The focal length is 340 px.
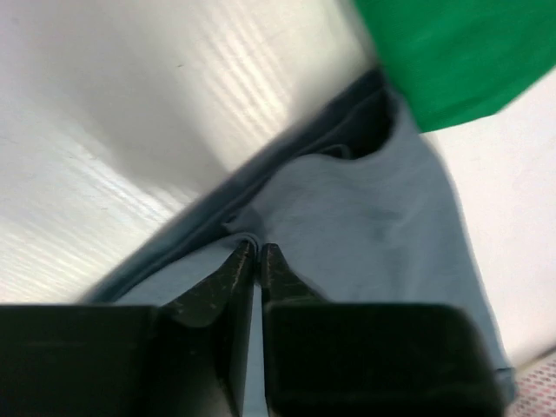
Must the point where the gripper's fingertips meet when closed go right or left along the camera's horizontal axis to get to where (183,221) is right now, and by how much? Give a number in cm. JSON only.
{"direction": "left", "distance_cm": 3.4}

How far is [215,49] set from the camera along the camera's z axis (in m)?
0.115

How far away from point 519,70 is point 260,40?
0.327ft

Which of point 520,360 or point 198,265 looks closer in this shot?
point 198,265

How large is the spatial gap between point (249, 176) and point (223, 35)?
5.8cm

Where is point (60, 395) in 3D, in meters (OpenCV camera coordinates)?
(-0.019, 0.016, 0.030)

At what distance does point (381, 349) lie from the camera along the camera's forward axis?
0.105ft

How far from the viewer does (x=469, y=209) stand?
0.223 m

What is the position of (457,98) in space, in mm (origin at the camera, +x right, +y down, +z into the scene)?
(72, -44, 130)

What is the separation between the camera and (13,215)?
128 mm

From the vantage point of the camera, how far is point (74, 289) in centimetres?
15.9

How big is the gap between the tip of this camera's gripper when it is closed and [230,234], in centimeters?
2.0

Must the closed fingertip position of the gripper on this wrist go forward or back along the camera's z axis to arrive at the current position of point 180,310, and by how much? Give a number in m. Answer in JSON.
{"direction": "back", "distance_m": 0.073}

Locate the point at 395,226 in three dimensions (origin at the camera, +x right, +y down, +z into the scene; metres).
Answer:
(0.067, 0.008, 0.184)

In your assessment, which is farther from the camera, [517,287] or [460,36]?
[517,287]

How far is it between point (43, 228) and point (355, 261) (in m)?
0.161

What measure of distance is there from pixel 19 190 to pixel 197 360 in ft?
0.349

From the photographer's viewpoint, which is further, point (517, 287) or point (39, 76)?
point (517, 287)

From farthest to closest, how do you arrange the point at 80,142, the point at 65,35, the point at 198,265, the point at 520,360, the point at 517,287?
the point at 520,360 → the point at 517,287 → the point at 198,265 → the point at 80,142 → the point at 65,35

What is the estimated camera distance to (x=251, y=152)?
14.4 centimetres

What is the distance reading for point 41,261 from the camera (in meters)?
0.144

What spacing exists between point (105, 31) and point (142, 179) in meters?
0.053

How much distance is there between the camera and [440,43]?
0.115 metres

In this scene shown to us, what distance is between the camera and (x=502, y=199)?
22.7 centimetres

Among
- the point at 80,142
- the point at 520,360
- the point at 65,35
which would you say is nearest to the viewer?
the point at 65,35

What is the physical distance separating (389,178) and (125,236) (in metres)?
0.119

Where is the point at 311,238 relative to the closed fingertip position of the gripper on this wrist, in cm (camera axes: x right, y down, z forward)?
(2.6, -0.3, 3.0)
